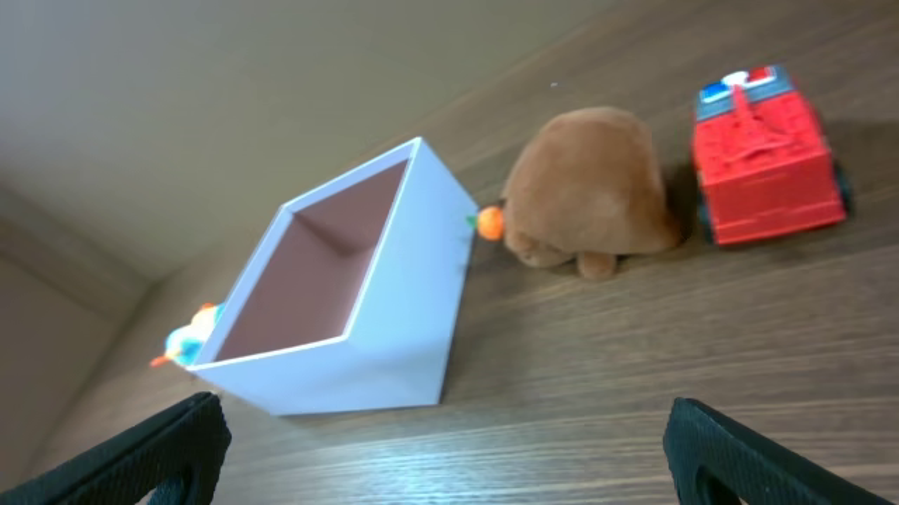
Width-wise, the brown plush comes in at 96 millimetres.
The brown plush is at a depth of 261 millimetres.
